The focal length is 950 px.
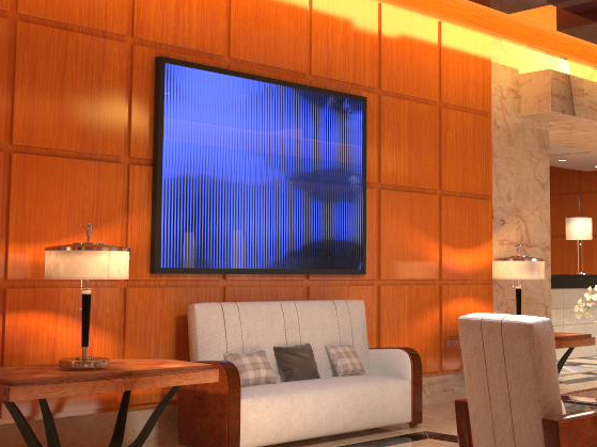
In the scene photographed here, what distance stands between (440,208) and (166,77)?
3066mm

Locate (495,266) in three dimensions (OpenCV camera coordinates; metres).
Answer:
(1.70, 0.37, 8.11)

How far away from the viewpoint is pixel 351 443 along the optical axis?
641cm

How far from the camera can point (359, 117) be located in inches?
301

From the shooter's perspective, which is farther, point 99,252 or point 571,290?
point 571,290

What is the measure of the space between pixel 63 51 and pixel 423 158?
11.4 feet

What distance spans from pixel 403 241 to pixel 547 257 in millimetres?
2278

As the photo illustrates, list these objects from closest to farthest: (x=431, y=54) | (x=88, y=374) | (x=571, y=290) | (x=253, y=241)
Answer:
(x=88, y=374)
(x=253, y=241)
(x=431, y=54)
(x=571, y=290)

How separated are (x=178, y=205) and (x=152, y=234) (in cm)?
27

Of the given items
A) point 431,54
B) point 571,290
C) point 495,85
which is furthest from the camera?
point 571,290

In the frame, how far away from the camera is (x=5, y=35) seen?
5722 millimetres

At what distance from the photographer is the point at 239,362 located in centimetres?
628

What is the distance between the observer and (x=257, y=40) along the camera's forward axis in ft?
23.1

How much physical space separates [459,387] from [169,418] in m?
3.13

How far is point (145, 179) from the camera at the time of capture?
6340mm

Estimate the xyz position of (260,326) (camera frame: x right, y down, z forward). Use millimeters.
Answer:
(-260, 710, 6578)

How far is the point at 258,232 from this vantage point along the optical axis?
691cm

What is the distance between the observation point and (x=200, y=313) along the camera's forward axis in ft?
20.7

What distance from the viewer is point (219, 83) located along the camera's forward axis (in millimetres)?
6710

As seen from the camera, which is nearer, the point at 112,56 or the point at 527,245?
the point at 112,56

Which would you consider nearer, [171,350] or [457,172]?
[171,350]

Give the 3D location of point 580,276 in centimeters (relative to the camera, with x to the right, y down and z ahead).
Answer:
(387, 74, 1280)

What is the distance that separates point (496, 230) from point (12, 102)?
16.1 ft
